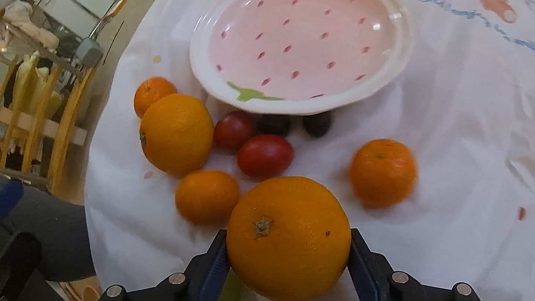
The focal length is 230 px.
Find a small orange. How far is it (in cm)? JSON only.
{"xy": [383, 173], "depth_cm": 12.5}
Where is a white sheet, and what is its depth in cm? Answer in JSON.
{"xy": [460, 119], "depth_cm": 13.8}
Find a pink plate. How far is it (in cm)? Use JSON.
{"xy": [304, 39], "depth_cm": 18.7}
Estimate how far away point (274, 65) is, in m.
0.186
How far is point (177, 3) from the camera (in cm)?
20.8
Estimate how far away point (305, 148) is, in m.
0.163
